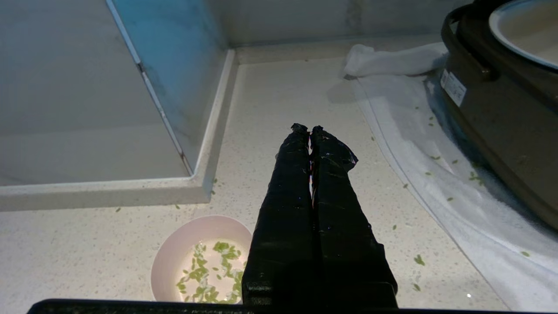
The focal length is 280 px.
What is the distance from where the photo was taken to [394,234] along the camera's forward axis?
0.36 meters

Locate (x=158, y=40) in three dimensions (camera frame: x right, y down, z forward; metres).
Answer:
(-0.135, -0.133, 0.314)

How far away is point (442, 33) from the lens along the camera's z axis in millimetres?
419

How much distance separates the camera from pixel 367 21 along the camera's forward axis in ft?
2.12

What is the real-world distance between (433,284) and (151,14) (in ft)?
1.41

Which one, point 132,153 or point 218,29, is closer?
point 132,153

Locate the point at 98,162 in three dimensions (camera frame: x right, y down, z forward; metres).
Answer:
(-0.240, 0.004, 0.372)

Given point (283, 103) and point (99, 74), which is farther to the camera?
point (283, 103)

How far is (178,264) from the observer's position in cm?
33.9

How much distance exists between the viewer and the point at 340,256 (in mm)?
73

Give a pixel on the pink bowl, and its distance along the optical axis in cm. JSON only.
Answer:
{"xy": [198, 261], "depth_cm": 34.4}

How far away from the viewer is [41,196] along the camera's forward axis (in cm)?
40.3

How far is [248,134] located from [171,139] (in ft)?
0.60

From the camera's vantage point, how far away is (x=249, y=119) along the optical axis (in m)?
0.54

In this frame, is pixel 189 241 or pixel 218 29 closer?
pixel 189 241

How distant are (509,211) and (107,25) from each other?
1.624 feet

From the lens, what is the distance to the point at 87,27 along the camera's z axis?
24.8 cm

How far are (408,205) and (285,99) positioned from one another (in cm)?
31.2
